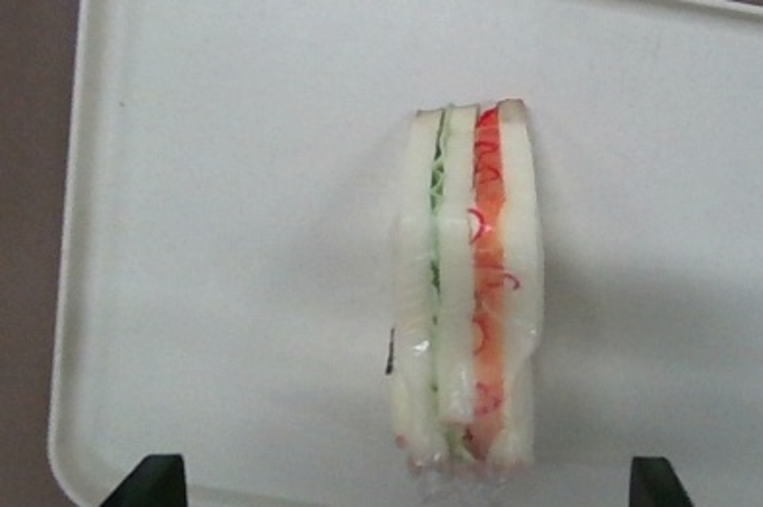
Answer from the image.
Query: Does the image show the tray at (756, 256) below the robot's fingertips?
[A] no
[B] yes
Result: A
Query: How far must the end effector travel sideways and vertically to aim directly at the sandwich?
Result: Right: 1.3 centimeters, up: 1.5 centimeters
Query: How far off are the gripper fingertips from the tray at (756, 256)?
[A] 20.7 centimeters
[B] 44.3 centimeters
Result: A
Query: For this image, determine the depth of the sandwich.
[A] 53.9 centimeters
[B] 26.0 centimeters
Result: B
